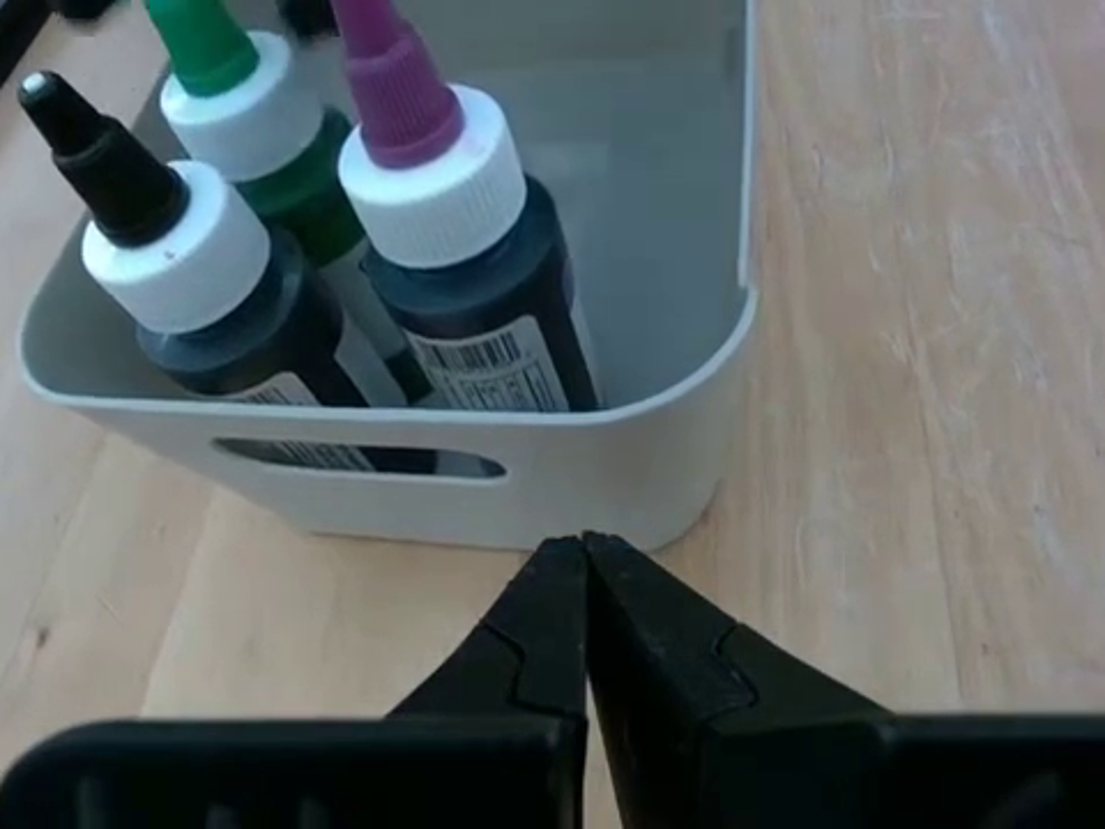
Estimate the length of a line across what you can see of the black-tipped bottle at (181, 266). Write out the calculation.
Actual span ≈ 2.5 cm
Opposite edges: (127, 307), (252, 213)
Span in pixels = √((252 - 127)² + (307 - 213)²) = 156 px
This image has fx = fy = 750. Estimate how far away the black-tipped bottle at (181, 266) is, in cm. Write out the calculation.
Depth = focal length · actual span / span in pixels = 750 · 2.5 / 156 = 12.0 cm
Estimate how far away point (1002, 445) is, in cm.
16.7
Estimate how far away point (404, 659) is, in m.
0.178
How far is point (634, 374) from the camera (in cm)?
19.8
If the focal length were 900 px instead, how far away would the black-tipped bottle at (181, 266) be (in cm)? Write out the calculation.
Depth = focal length · actual span / span in pixels = 900 · 2.5 / 156 = 14.4 cm
